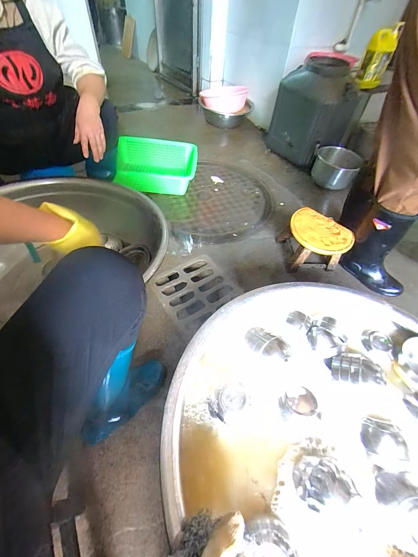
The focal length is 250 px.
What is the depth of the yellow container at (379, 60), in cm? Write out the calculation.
Endpoints: (398, 22), (369, 90)
Real size ≈ 39.1 cm
Size in pixels = √((398 − 369)² + (90 − 22)²) = 74 px
Distance = focal length × real size / size in pixels = 250 × 39.1 / 74 = 132.1 cm
